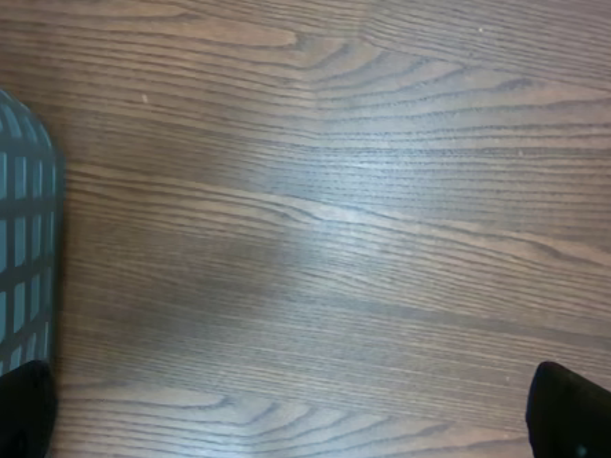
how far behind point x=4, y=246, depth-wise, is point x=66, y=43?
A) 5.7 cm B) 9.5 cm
B

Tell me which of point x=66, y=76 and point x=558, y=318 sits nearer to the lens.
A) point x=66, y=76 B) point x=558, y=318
A

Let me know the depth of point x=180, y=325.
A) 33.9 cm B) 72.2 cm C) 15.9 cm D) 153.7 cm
A

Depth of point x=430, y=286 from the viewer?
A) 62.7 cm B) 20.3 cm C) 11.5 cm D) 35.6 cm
D

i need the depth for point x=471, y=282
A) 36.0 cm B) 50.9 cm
A

